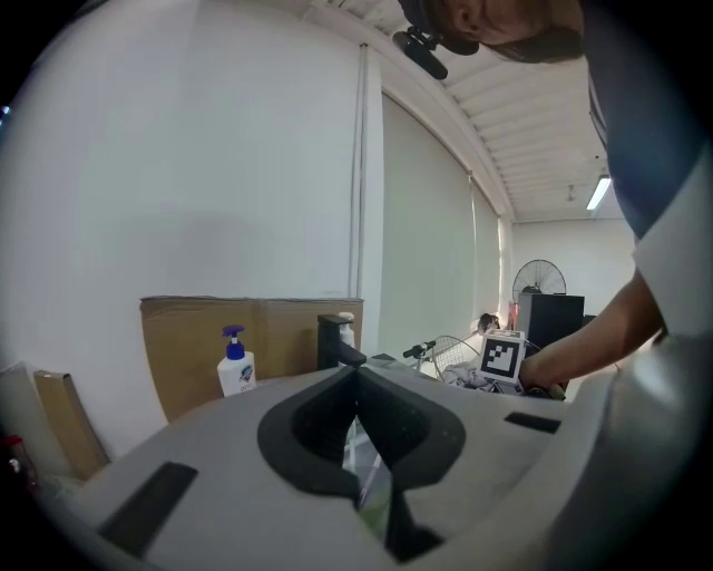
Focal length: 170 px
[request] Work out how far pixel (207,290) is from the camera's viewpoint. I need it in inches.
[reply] 13 in.
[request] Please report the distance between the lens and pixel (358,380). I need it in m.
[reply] 0.10 m.
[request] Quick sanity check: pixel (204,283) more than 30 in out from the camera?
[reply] No.
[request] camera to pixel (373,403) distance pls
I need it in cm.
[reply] 8 cm.
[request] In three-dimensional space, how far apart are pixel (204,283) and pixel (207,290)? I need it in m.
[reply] 0.02 m.
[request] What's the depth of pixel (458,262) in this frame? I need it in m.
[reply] 1.50 m.
